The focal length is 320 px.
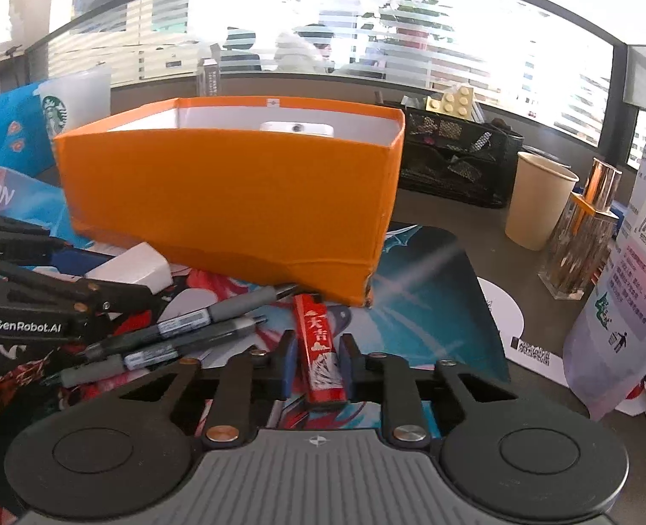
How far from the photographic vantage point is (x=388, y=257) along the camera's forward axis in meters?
0.26

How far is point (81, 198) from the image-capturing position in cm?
21.6

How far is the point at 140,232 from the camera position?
21.4 cm

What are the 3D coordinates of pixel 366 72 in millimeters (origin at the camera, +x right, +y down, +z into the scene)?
(72, -306, 445)

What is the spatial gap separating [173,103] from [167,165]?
242 mm

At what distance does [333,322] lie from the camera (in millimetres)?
191

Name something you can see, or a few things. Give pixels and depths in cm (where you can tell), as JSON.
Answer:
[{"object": "paper cup", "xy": [536, 200], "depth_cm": 27.2}, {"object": "black mesh organiser", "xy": [455, 161]}, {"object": "gold-capped glass bottle", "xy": [583, 238]}, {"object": "red lighter", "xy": [321, 349], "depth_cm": 14.3}]

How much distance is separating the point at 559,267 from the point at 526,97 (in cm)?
33.3

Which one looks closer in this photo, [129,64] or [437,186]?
[437,186]

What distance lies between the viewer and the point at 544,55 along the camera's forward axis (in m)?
0.33

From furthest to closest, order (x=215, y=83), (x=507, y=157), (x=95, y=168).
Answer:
(x=215, y=83) > (x=507, y=157) > (x=95, y=168)

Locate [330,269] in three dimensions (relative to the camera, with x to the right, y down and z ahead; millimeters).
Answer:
(4, 4, 189)

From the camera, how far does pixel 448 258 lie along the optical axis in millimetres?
262

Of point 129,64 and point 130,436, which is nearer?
point 130,436

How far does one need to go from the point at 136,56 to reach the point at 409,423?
77.8cm

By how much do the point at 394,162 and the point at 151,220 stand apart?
168 millimetres

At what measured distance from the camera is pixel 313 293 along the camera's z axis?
0.653 ft

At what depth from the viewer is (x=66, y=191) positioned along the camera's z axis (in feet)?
0.72
